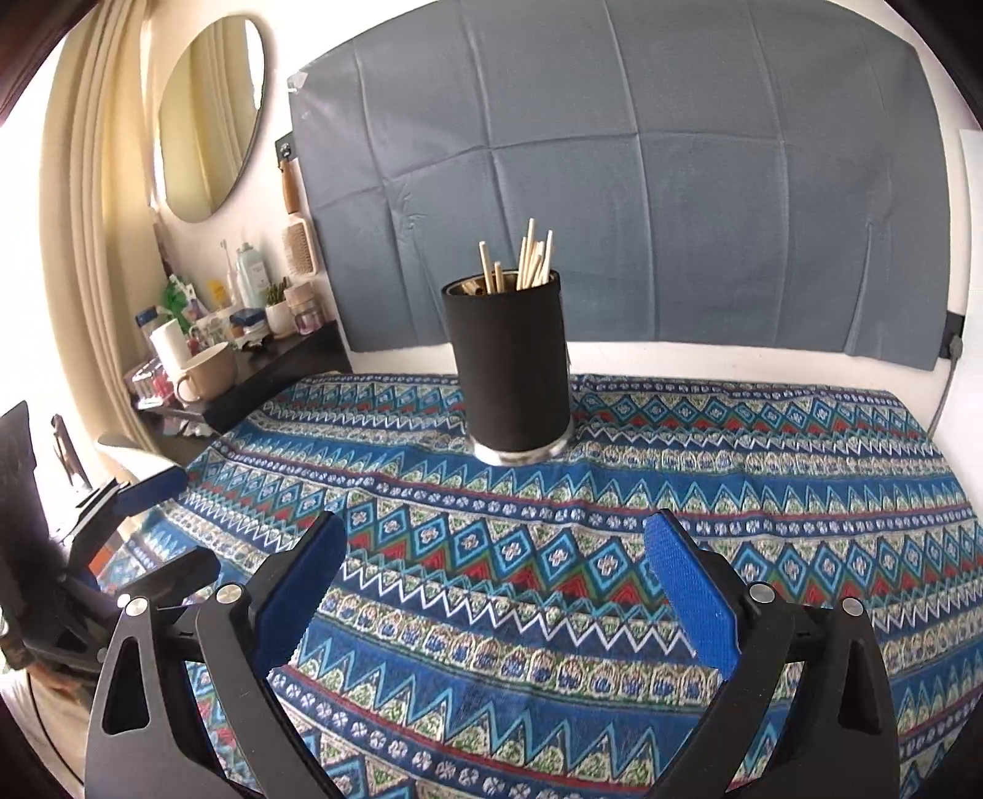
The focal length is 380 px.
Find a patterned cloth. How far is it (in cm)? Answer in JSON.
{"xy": [496, 645], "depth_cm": 20.8}
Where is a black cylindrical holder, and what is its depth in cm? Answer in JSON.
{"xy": [507, 339], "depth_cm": 30.8}
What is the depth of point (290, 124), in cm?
50.4
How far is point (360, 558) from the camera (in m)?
0.287
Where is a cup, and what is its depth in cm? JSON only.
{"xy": [209, 373], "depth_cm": 47.1}
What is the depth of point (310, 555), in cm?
8.5
